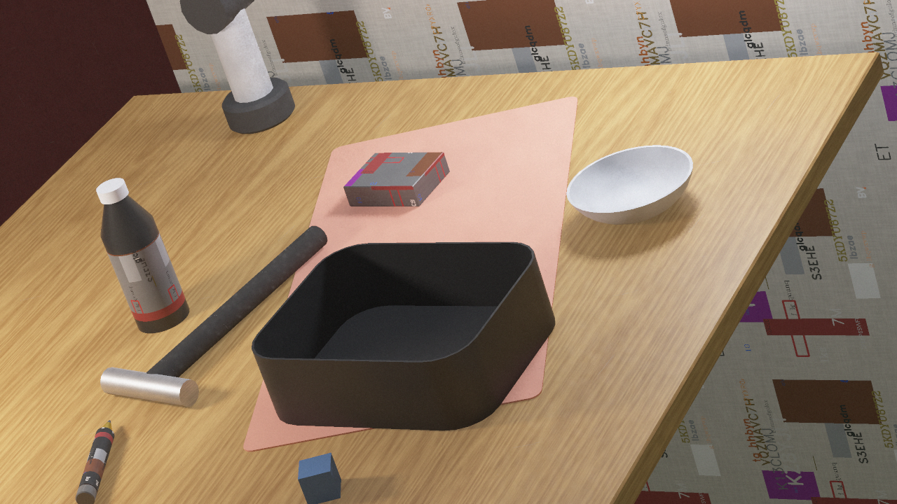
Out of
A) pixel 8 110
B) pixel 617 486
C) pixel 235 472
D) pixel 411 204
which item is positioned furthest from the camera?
pixel 8 110

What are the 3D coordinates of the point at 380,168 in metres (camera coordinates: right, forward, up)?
(-0.073, 2.664, 0.090)

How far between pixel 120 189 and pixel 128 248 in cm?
6.1

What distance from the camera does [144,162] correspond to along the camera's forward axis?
292.7 cm

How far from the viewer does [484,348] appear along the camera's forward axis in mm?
2206

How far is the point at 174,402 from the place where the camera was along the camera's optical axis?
7.829 ft

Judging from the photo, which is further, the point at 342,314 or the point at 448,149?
the point at 448,149

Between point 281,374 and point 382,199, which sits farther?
point 382,199

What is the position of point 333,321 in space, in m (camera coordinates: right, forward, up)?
(-0.113, 2.425, -0.069)

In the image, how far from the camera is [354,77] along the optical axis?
3.085 metres

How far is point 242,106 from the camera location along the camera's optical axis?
2.896 m

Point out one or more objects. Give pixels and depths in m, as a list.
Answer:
- bottle [140, 260]: 2.505 m
- marker [95, 465]: 2.316 m

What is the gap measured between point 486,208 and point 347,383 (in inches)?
15.32

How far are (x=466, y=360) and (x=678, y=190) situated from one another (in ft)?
1.144

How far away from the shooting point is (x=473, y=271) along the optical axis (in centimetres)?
236.9

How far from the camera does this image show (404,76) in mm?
3051

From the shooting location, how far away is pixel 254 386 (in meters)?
2.393

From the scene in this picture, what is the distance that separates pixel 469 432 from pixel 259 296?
39.2cm
